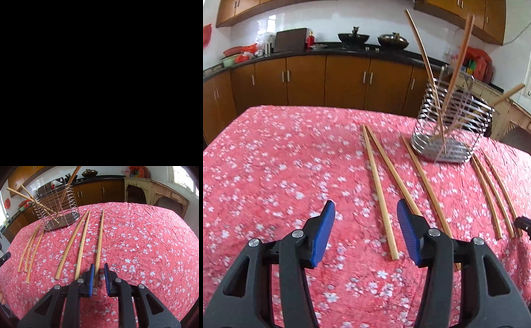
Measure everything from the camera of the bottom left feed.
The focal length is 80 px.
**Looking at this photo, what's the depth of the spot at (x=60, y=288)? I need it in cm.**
6.3 cm.

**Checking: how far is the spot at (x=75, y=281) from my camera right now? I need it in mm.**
75 mm.

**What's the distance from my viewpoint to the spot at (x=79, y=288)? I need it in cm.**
6.8 cm.

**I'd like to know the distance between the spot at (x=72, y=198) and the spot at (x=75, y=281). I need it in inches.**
55.9 in.

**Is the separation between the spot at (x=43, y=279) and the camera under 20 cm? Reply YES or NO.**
YES.

